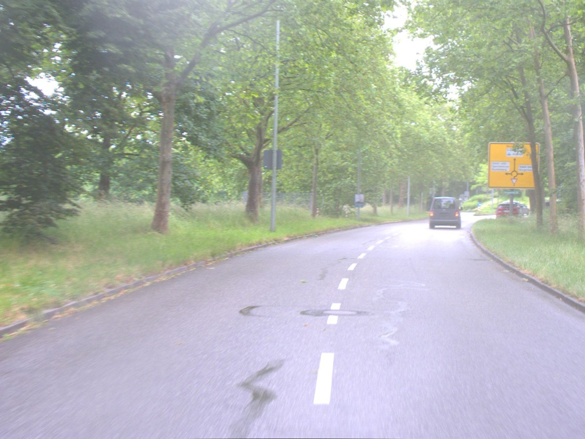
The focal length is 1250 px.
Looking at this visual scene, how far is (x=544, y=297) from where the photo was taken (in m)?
19.9

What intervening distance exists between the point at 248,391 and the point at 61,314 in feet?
21.9

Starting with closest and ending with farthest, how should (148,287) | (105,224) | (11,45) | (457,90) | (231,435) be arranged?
(231,435), (148,287), (11,45), (105,224), (457,90)

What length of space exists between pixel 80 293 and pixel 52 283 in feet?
2.41

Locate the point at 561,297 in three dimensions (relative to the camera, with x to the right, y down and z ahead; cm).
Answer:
(429, 124, 1997)

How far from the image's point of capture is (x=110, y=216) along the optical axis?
34.1m

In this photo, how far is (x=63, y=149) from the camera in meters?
28.4

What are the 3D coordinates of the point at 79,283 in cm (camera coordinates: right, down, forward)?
(-300, 89, 1764)

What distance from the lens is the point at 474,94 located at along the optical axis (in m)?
58.1

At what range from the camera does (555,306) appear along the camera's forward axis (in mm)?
18476

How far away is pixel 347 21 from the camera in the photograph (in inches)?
1402

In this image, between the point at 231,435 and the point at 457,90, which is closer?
the point at 231,435

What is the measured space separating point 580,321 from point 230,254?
15.8 metres

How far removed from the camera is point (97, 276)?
1878 centimetres

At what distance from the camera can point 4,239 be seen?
79.2 feet

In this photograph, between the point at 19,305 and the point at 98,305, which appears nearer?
the point at 19,305

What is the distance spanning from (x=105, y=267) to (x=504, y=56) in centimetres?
3038

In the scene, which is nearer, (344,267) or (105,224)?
(344,267)

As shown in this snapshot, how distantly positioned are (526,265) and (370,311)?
12.4 metres

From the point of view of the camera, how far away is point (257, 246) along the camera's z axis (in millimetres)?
36478

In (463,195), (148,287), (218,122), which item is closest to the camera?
(148,287)

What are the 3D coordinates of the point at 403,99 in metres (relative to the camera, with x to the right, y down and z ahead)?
(6.29, -6.74, 70.98)

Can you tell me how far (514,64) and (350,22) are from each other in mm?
17008
